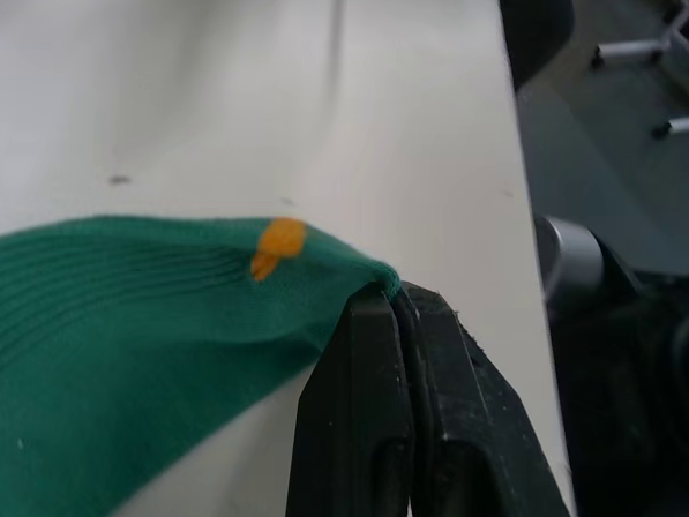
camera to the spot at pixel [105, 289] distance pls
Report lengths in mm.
Approximately 99 millimetres.
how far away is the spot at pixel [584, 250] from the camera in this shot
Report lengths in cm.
About 33.9 centimetres from the camera.
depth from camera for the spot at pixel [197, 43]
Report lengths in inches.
8.0 inches.
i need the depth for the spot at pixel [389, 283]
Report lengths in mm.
The depth is 87 millimetres.
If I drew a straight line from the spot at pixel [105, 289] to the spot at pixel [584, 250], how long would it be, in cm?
Estimated: 33.4 centimetres.
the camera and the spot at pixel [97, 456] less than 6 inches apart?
Yes.
